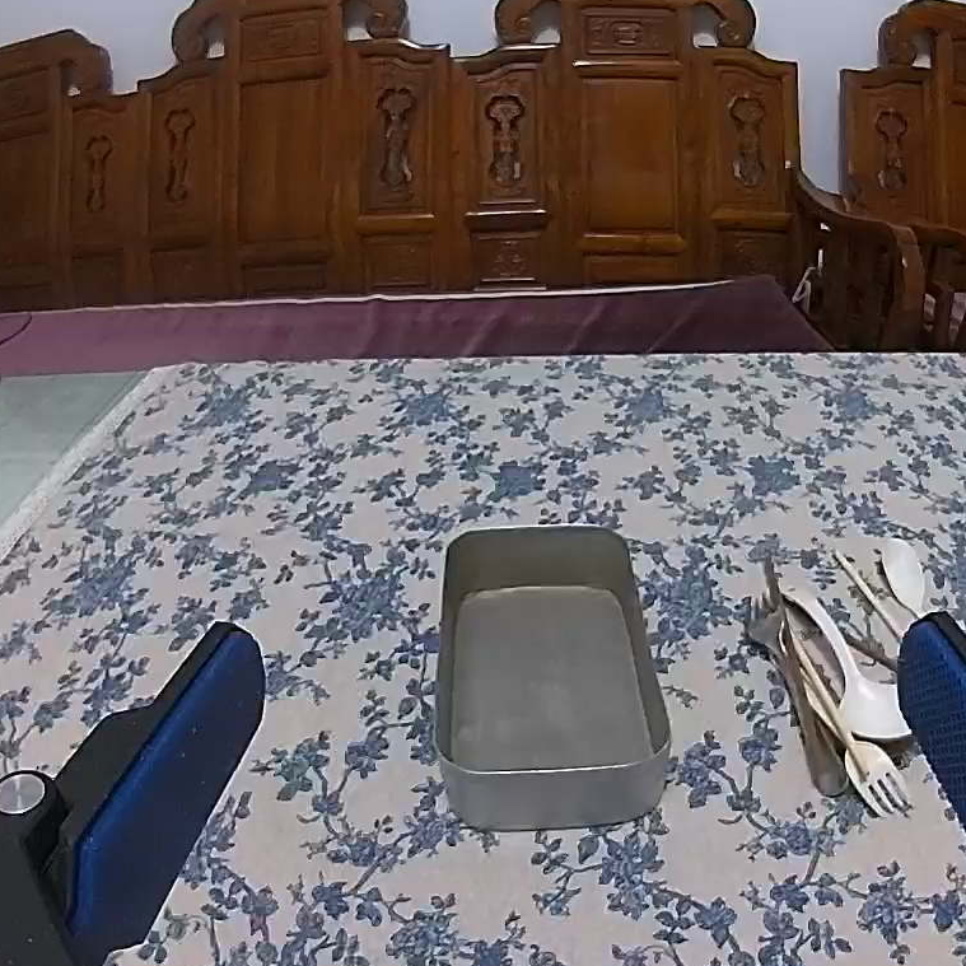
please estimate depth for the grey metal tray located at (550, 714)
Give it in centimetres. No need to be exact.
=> approximately 45 cm
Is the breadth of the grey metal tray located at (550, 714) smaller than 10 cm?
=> no
